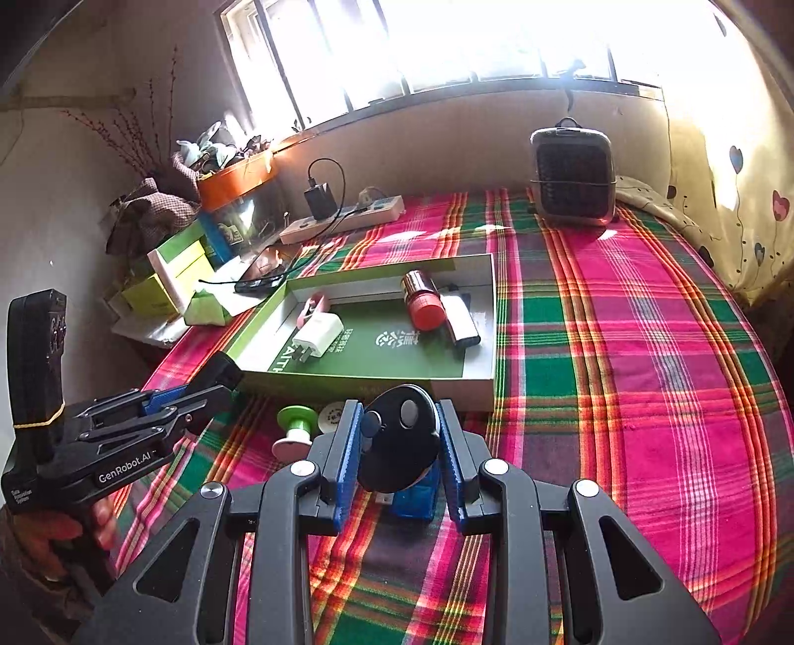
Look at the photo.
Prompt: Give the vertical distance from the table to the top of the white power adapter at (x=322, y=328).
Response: It reaches 0.024 meters.

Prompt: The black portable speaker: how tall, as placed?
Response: It's 0.125 meters tall.

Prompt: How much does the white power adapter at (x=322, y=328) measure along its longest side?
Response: 0.056 meters or so.

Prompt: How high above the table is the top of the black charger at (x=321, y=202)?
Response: Its top is 0.090 meters up.

